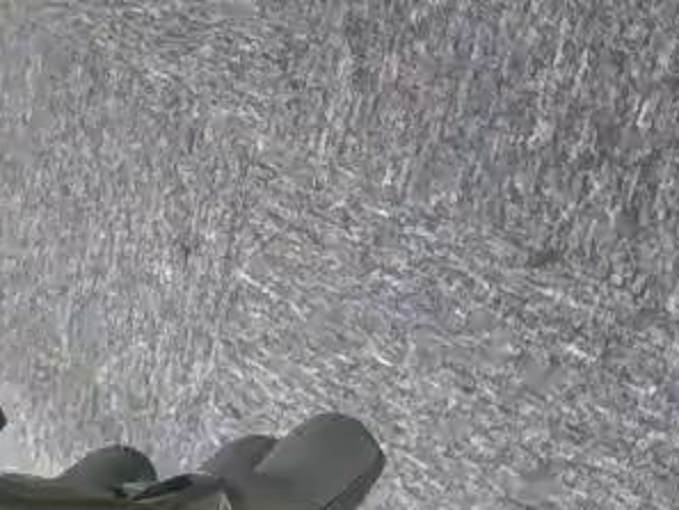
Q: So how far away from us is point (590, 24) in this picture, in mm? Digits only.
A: 541
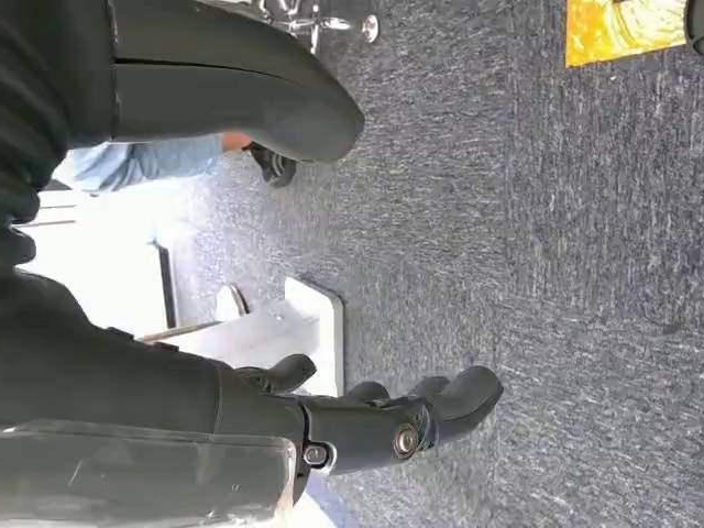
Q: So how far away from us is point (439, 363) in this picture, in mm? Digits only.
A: 770
